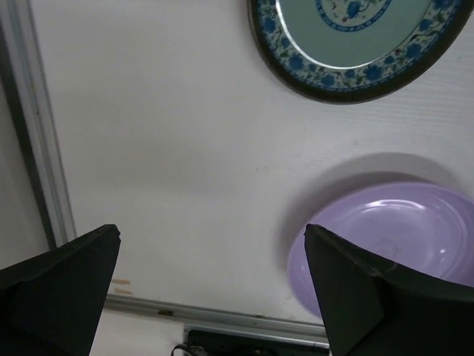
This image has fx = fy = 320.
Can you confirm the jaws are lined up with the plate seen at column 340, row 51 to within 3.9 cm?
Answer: No
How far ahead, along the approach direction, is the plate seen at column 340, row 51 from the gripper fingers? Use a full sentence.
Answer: Along the tool axis, the plate seen at column 340, row 51 sits beyond the tool tip by 154 mm.
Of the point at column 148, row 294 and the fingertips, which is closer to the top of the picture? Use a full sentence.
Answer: The fingertips are nearer the top of the picture than the point at column 148, row 294.
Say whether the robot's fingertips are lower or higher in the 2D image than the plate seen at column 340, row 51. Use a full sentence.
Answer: The robot's fingertips are lower in the 2D image.
